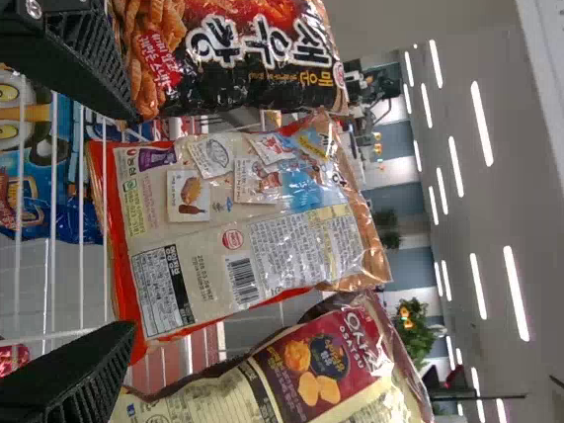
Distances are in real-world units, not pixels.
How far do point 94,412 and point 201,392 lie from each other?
174 mm

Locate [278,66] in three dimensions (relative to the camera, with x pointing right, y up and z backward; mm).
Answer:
(-3, 129, -349)

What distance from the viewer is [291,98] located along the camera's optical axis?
362 mm

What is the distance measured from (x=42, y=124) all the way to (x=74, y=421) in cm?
35.1

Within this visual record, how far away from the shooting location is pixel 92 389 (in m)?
0.11

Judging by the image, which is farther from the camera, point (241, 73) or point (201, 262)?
point (241, 73)

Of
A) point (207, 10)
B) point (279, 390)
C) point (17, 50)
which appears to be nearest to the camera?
point (17, 50)

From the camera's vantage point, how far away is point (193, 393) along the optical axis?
26.6cm

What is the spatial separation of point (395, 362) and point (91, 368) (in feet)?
0.93

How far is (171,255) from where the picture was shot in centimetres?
28.3

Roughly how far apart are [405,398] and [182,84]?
0.32 meters

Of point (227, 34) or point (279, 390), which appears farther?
point (227, 34)

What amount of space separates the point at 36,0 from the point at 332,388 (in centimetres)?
28.6

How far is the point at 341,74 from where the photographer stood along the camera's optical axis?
1.255ft

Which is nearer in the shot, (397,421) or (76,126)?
(397,421)

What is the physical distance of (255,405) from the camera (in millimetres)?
266

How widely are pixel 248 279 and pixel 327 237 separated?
0.227ft

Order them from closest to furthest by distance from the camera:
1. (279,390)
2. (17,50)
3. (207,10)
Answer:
(17,50), (279,390), (207,10)

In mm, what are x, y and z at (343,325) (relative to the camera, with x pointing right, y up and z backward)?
(52, -97, -326)

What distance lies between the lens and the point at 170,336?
0.28 m

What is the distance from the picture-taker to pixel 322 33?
0.37 metres

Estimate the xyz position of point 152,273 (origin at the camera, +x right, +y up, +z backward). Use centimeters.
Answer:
(-9.3, -4.4, -28.1)

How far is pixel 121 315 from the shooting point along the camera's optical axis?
0.940 feet
